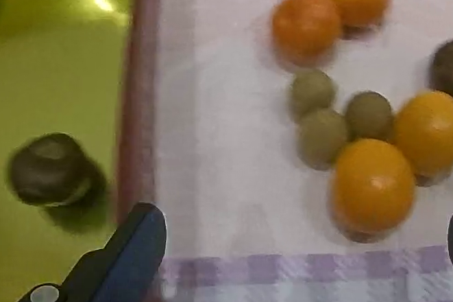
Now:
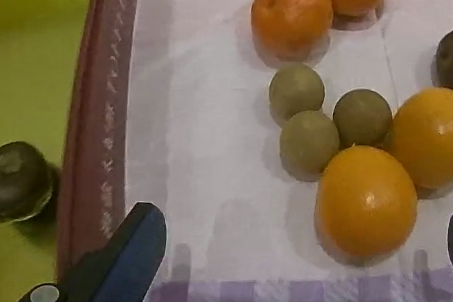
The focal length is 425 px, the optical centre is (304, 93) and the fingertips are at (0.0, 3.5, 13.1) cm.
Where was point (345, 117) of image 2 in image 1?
[353, 115]
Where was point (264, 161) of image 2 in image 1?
[282, 153]
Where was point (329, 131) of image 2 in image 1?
[340, 127]
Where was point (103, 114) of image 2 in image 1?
[139, 110]
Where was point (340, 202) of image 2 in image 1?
[351, 184]
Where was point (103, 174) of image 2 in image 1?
[141, 163]
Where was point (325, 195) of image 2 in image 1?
[337, 181]
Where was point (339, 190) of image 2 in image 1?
[350, 175]
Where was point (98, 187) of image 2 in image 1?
[137, 174]
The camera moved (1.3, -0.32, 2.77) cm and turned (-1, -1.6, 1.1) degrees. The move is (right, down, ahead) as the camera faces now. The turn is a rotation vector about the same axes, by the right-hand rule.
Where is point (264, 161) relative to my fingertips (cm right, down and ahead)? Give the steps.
In image 1: (282, 153)
Lens distortion: small
Corrected for the turn = (282, 153) rotated by (1, 1.6, -1.1) degrees = (295, 146)
Parallax in x = 295 - 264 = 31 px
Pixels from centre = 295 - 304 = -9 px
Depth = (focal length * move right - pixels from centre * move ahead) / parallax = (425 * 1.3 - (-9) * 2.77) / 31 = (552.5 - (-24.93)) / 31 = 577.43 / 31 = 18.6 cm
Right of the camera = (x - centre x) * depth / focal length = (264 - 304) * 18.6 / 425 = -1.8 cm
Down from the camera = (y - centre y) * depth / focal length = (161 - 93) * 18.6 / 425 = 3.0 cm
From the fingertips = (right, down, depth) - fingertips = (-1.8, 3.0, 18.6) - (0.0, 3.5, 13.1) = (-1.8, -0.5, 5.5) cm
Would closing now pinch that exact spot? no
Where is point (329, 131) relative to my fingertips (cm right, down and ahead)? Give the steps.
In image 1: (340, 127)
Lens distortion: small
Corrected for the turn = (340, 127) rotated by (1, 1.6, -1.1) degrees = (353, 119)
Parallax in x = 353 - 329 = 24 px
Pixels from centre = 353 - 304 = 49 px
Depth = (focal length * move right - pixels from centre * move ahead) / parallax = (425 * 1.3 - 49 * 2.77) / 24 = (552.5 - 135.73) / 24 = 416.77 / 24 = 17.4 cm
Right of the camera = (x - centre x) * depth / focal length = (329 - 304) * 17.4 / 425 = 1.0 cm
Down from the camera = (y - centre y) * depth / focal length = (131 - 93) * 17.4 / 425 = 1.6 cm
From the fingertips = (right, down, depth) - fingertips = (1.0, 1.6, 17.4) - (0.0, 3.5, 13.1) = (1.0, -1.9, 4.3) cm
Would closing now pinch that exact spot? no
